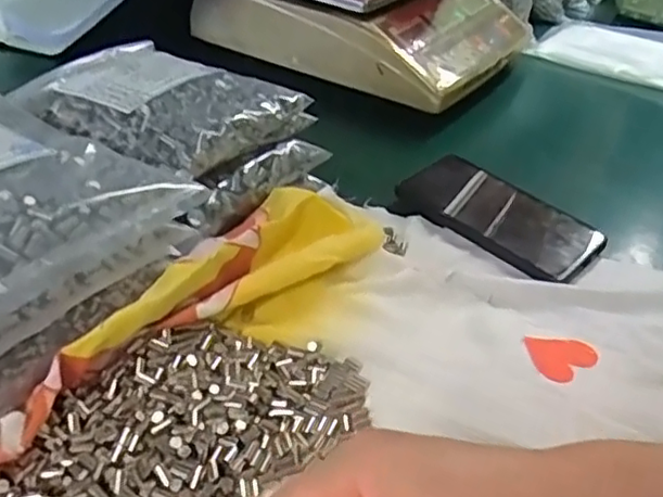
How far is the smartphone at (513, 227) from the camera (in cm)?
53.7
